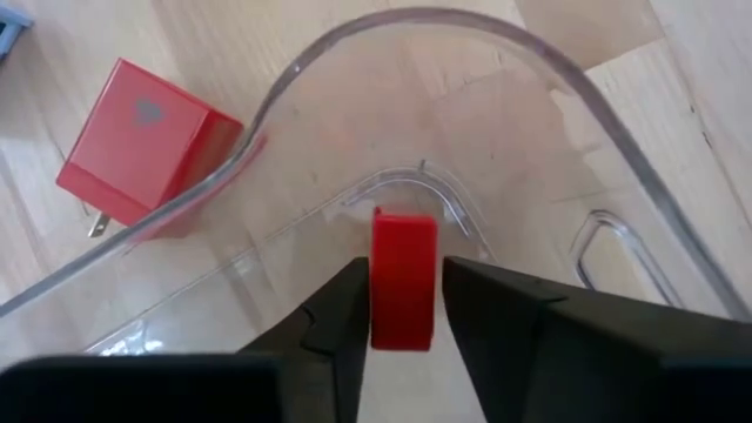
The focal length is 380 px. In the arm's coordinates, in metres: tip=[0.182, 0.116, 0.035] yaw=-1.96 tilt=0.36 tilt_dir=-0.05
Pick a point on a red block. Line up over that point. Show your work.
Red block: pixel (403, 279)
Where the gripper would land: (410, 275)
Error right in the image ~ -0.001 m
Error up in the image ~ 0.003 m
Image right, in the arm's axes = (cos(yaw), sin(yaw)) = (cos(-1.96), sin(-1.96)) = (-0.379, -0.925)
Image up, in the arm's axes = (-sin(yaw), cos(yaw)) = (0.925, -0.379)
Move = error right * image right + error up * image up = -0.001 * (-0.379, -0.925) + 0.003 * (0.925, -0.379) = (0.003, 0.000) m
Target = tip + move = (0.182, 0.116) + (0.003, 0.000) = (0.185, 0.116) m
Length of the move = sqrt(0.003**2 + 0.000**2) = 0.003 m
Already lined up (within 0.02 m)? 0.003 < 0.02, so yes
